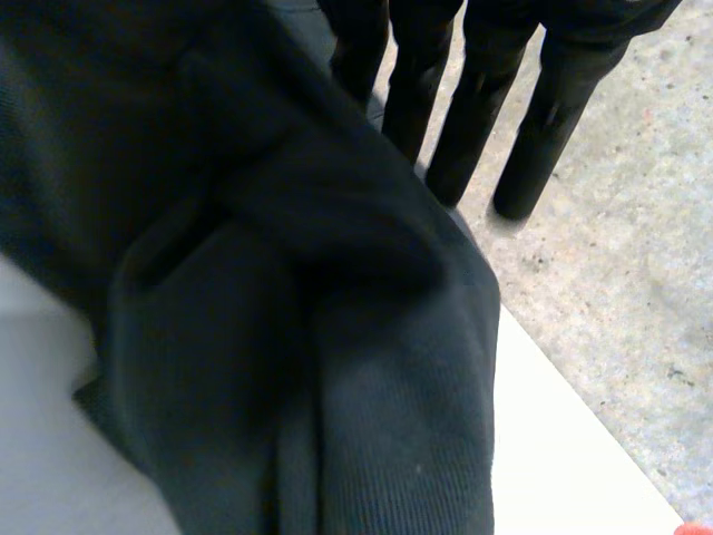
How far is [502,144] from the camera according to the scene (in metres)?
0.63

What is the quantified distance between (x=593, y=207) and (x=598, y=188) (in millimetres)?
25

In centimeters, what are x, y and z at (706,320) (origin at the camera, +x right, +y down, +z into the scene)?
(41.4, 6.6, 50.8)

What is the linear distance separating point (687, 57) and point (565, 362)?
0.41 meters

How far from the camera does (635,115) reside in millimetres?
552

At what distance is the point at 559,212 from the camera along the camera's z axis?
23.12 inches

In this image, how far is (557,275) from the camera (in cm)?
58.5

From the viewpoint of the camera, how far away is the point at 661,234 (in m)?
0.53

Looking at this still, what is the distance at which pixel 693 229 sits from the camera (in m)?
0.52

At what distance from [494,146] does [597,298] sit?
0.823 ft

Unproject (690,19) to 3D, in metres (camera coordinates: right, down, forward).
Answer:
(0.412, -0.298, 0.532)

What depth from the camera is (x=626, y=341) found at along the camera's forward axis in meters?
0.54

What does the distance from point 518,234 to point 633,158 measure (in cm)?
16.6

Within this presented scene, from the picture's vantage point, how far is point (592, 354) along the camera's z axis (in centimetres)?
56.1

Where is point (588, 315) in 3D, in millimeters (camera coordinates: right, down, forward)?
(306, 68, 565)

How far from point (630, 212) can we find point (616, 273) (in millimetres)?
79

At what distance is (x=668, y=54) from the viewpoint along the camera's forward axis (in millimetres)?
539

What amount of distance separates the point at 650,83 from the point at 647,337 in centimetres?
31.8
